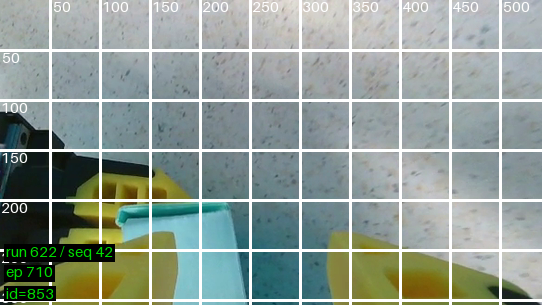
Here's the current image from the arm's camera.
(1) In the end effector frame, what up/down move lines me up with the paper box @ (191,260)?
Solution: Go 2.9 cm down.
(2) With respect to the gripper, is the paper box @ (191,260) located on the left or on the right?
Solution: Left, that's it.
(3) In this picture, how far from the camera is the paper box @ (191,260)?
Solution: Maybe 12.6 cm.
